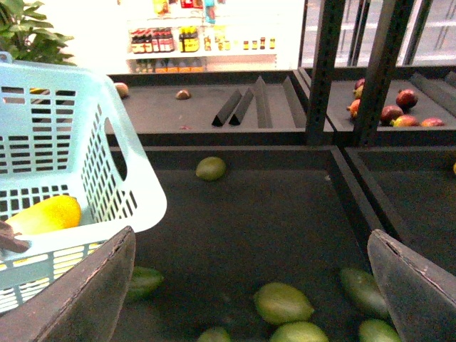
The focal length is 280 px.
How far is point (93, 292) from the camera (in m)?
0.073
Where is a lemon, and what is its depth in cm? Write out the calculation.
Position in the image: (281, 303)
Opposite edges: (255, 306), (307, 298)
Size in the image = √((307 - 255)² + (306 - 298)²) = 53 px
True size ≈ 8.4 cm
Depth = focal length · true size / size in the image = 280 · 8.4 / 53 = 44.4 cm
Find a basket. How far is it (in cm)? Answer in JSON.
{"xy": [58, 108], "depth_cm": 40.1}
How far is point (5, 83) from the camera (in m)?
0.346
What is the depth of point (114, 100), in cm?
34.2
